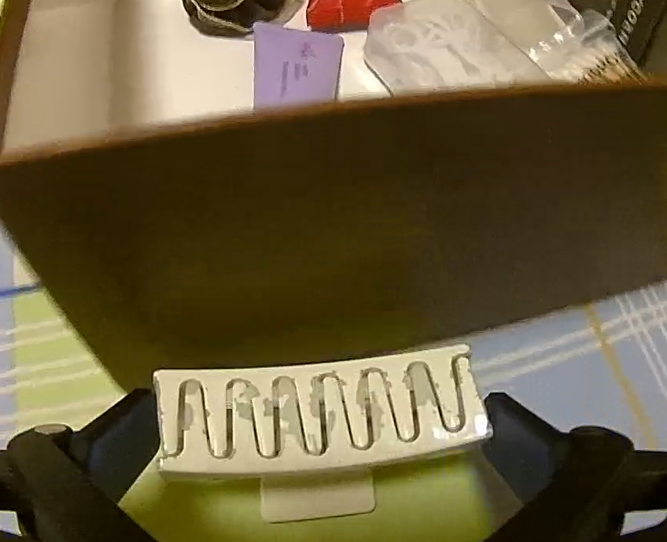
What's the range from the camera to the brown box located at (x=411, y=214)? Use a full sentence.
The distance between the lens and the brown box located at (x=411, y=214) is 12.6 cm.
depth from camera for the white ribbed rack located at (x=318, y=414)
Use a full sentence.
The white ribbed rack located at (x=318, y=414) lies at roughly 13.5 cm from the camera.
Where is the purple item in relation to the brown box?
The purple item is inside the brown box.
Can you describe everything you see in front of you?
A white object with a wavy slotted pattern is held between two black gripper fingers. Behind it is a brown box with a pale interior, holding a purple item, something red, and some clear plastic packaging. Beneath is a patterned surface in blue, green and white.
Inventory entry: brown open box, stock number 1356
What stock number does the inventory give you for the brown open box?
Stock number 1356
Report the point-to-point distance between the spot at pixel (x=331, y=234) and the purple tube located at (x=298, y=71). Use a full sentence.
Measured in 3D, the distance from the spot at pixel (x=331, y=234) to the purple tube located at (x=298, y=71) is 13.5 cm.
dist the brown box located at (x=411, y=214) to the white ribbed rack located at (x=318, y=414)? Use a full sentence.
The brown box located at (x=411, y=214) and the white ribbed rack located at (x=318, y=414) are 5.1 cm apart.
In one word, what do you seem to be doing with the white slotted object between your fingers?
Holding
